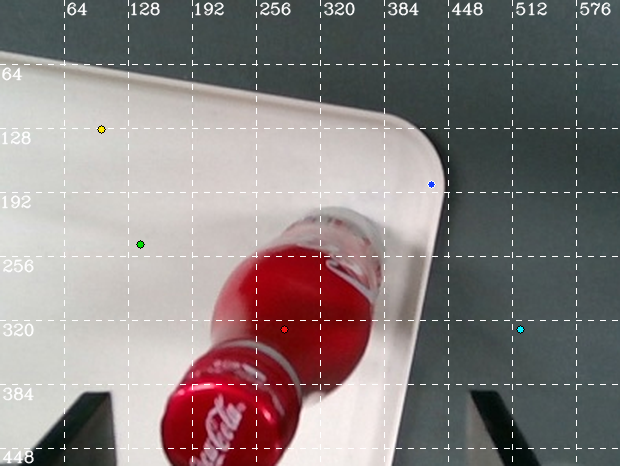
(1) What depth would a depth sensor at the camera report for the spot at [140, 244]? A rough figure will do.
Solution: 32 centimetres
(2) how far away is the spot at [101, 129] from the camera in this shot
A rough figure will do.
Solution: 31 centimetres
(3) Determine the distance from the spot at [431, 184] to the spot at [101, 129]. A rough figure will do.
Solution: 17 centimetres
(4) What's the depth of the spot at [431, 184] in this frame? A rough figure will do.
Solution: 30 centimetres
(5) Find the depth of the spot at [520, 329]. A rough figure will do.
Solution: 30 centimetres
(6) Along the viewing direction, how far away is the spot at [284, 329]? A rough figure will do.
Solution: 17 centimetres
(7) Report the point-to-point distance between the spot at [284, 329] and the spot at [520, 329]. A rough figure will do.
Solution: 17 centimetres
